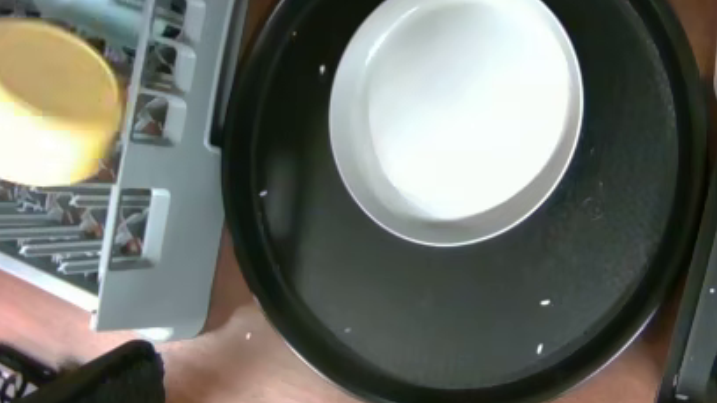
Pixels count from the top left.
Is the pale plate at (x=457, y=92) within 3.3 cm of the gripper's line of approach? No
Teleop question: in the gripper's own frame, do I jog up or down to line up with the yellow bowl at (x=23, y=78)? Down
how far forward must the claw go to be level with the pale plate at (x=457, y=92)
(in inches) Approx. 12.6 in
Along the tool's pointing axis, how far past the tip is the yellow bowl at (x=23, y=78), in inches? Approx. 11.9 in
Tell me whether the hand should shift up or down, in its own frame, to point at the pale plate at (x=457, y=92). Down
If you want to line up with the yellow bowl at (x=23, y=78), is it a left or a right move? Left
